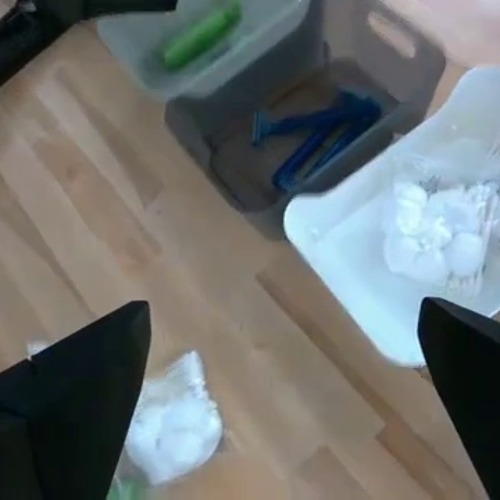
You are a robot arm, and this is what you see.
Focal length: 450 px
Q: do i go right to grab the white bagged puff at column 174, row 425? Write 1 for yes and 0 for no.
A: 0
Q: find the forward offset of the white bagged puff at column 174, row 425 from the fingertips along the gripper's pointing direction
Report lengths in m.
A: around 0.177 meters
